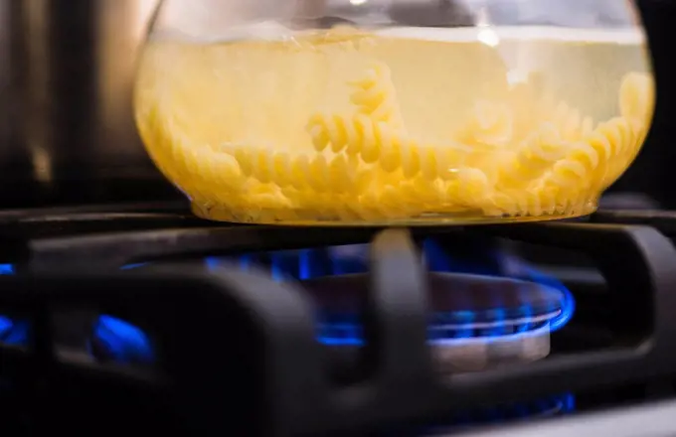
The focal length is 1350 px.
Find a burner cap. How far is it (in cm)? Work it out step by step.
Position in the image: (456, 316)
Opposite edges: (319, 308), (564, 322)
Apparent size = √((564 − 319)² + (322 − 308)²) = 245 px
Physical size ≈ 6.9 cm
Depth = focal length × physical size / apparent size = 1350 × 6.9 / 245 = 38.0 cm
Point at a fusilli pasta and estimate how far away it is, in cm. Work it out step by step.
Position in the image: (377, 95)
Opposite edges: (368, 70), (392, 125)
Apparent size = √((392 − 368)² + (125 − 70)²) = 60 px
Physical size ≈ 1.8 cm
Depth = focal length × physical size / apparent size = 1350 × 1.8 / 60 = 40.5 cm
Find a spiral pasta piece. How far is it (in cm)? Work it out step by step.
Position in the image: (594, 156)
Opposite edges: (557, 186), (632, 127)
Apparent size = √((632 − 557)² + (186 − 127)²) = 95 px
Physical size ≈ 3.0 cm
Depth = focal length × physical size / apparent size = 1350 × 3.0 / 95 = 42.6 cm
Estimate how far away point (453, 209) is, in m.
0.41
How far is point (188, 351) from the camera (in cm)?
32.9
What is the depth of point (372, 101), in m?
0.39
